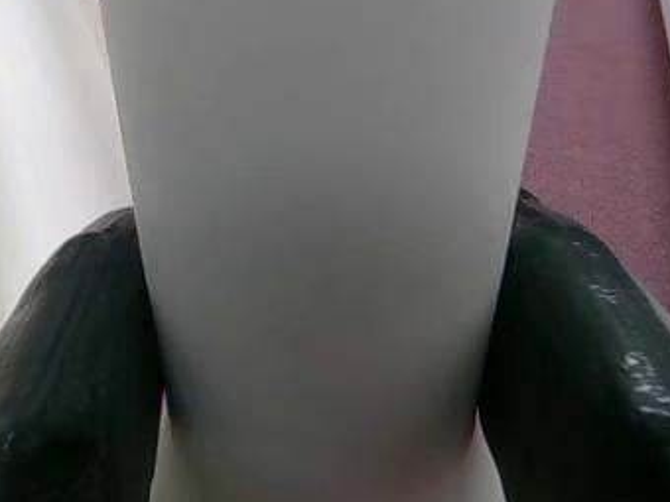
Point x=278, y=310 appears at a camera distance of 0.07 meters.
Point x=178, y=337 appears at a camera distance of 0.07 meters.
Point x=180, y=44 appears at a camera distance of 0.06 meters.
